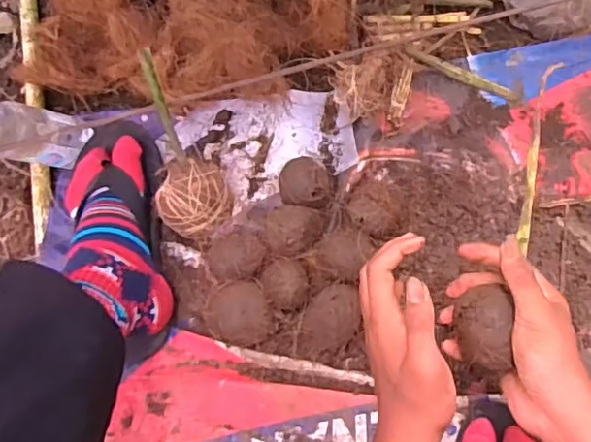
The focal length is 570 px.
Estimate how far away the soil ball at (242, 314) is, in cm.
64.3
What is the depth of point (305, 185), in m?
0.673
